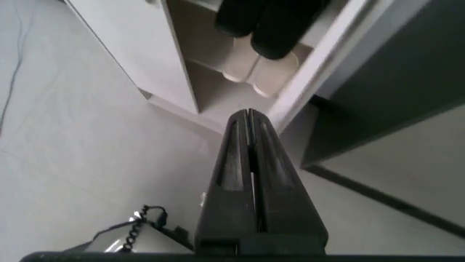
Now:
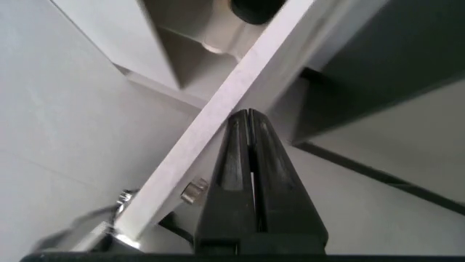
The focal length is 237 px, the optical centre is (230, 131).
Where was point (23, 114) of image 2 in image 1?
[55, 133]
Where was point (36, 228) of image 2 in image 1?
[57, 241]
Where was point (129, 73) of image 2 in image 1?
[152, 97]
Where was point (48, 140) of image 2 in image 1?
[75, 157]
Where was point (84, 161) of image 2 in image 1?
[106, 178]
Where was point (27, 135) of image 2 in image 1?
[56, 152]
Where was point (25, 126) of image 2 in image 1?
[55, 144]
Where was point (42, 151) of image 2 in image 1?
[69, 168]
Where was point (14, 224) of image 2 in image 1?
[38, 236]
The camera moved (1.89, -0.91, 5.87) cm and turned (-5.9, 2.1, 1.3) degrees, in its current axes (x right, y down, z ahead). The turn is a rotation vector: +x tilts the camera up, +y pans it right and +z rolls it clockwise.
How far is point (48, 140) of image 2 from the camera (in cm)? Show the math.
Match in image 1: (75, 157)
Lens distortion: small
With the camera's turn undone = (75, 157) rotated by (5.9, -2.1, -1.3) degrees = (64, 136)
Shift in x = 64 - 48 = 16 px
Pixels from centre = 64 - 230 = -166 px
Depth = (focal length * move right - pixels from centre * move ahead) / shift = (237 * 1.89 - (-166) * 5.87) / 16 = (447.93 - (-974.42)) / 16 = 1422.35 / 16 = 88.9 cm
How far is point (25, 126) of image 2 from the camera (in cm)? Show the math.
Match in image 1: (55, 144)
Lens distortion: small
With the camera's turn undone = (55, 144) rotated by (5.9, -2.1, -1.3) degrees = (42, 124)
Shift in x = 42 - 25 = 17 px
Pixels from centre = 42 - 230 = -188 px
Depth = (focal length * move right - pixels from centre * move ahead) / shift = (237 * 1.89 - (-188) * 5.87) / 17 = (447.93 - (-1103.56)) / 17 = 1551.49 / 17 = 91.3 cm
